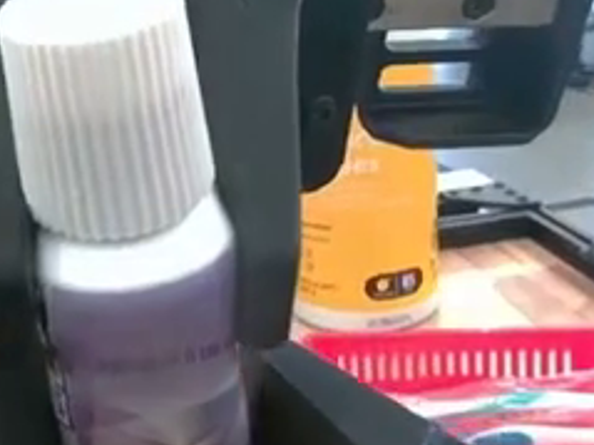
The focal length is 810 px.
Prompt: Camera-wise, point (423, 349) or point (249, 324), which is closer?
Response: point (249, 324)

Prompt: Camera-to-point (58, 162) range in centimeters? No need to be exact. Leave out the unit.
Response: 7

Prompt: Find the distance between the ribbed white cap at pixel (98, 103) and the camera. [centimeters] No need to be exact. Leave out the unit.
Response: 6

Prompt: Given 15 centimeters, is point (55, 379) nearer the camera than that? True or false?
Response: True.

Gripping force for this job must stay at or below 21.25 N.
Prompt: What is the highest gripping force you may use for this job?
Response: 21.25 N

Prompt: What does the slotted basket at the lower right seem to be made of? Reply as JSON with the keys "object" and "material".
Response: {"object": "basket", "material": "plastic"}

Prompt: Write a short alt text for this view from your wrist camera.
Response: A small purple bottle with a white cap beside black gripper parts, with an orange container and a red basket behind.

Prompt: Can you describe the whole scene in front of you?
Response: A small bottle with a purple label and a ribbed white cap is close to the camera on the left, next to black gripper parts. Behind them, an orange container stands on a wood-look surface, and a red slotted basket holding shiny packaging is at the lower right.

